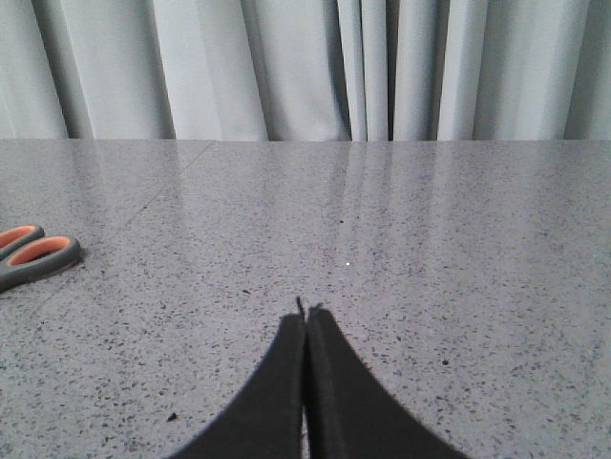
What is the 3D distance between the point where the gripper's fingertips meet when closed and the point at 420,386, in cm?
12.5

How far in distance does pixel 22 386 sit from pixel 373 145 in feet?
1.549

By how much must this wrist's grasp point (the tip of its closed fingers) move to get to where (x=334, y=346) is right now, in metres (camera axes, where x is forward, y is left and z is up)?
(-0.024, -0.004, 0.006)

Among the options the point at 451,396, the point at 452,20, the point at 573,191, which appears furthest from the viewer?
the point at 452,20

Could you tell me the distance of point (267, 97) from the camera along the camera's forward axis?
664 mm

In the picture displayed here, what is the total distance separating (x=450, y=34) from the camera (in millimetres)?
590

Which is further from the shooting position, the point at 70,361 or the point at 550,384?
the point at 70,361

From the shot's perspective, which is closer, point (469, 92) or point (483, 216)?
point (483, 216)

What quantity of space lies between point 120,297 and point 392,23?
19.20 inches

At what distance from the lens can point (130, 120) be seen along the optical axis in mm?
669

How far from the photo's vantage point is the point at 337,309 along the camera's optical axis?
0.912ft

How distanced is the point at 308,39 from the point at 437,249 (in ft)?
1.325

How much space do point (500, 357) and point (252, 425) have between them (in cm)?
20.2

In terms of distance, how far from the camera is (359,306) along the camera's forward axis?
28.0 centimetres

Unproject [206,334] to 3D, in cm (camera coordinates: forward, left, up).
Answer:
(26.1, 5.7, -6.4)

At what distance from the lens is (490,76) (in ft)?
2.050

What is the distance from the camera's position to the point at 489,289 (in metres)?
0.293

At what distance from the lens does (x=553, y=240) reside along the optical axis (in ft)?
1.149

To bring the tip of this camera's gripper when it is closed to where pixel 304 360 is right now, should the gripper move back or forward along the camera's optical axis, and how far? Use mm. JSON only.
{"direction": "back", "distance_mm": 28}

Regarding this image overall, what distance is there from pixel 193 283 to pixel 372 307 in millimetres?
119

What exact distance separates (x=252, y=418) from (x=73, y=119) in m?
0.723

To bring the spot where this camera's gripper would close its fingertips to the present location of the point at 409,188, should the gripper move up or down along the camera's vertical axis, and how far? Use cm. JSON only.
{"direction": "up", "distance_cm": 6.2}

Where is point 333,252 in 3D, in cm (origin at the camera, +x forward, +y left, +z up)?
(34.3, -1.8, -2.5)

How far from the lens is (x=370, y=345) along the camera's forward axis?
248 mm

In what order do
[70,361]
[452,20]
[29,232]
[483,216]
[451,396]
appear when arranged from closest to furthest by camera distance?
1. [451,396]
2. [70,361]
3. [29,232]
4. [483,216]
5. [452,20]

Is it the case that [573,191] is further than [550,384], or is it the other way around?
[573,191]

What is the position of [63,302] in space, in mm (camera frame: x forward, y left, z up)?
(293, 153, -52)
